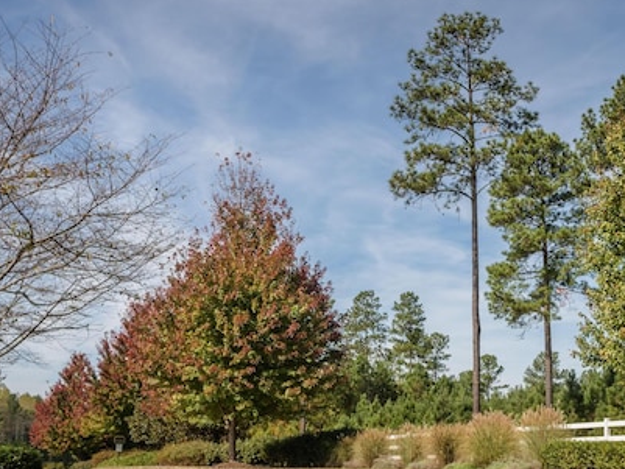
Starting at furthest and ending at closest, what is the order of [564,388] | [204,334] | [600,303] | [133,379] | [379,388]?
[379,388]
[133,379]
[564,388]
[204,334]
[600,303]

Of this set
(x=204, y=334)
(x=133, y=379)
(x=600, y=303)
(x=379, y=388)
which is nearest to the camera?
(x=600, y=303)

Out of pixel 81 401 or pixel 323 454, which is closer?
pixel 323 454

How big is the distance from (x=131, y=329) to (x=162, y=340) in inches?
515

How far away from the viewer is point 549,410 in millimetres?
24543

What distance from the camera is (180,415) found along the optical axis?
33.7 meters

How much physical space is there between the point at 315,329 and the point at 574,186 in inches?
552

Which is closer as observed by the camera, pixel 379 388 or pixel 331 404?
pixel 331 404

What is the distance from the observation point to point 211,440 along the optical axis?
4539 cm

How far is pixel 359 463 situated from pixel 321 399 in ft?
16.3

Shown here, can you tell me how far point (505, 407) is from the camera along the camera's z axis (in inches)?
1634

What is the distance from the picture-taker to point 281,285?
31.9m

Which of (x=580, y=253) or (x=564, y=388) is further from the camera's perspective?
(x=564, y=388)

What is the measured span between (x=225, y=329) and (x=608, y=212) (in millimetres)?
14763

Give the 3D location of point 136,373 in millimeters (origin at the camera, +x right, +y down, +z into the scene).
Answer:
(-8206, 6488, 39809)

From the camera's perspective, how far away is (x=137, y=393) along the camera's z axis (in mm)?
50331

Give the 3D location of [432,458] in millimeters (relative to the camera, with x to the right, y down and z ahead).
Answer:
(3849, 7210, 26776)

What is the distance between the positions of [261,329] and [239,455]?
30.7 feet

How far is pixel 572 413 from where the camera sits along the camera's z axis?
34.9 meters

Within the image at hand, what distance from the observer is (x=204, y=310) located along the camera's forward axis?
31038 millimetres

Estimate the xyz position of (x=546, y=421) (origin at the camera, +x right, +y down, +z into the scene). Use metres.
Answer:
(6.75, 5.40, 23.98)

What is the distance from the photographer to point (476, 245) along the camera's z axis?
120 ft

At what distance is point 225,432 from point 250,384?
673 inches
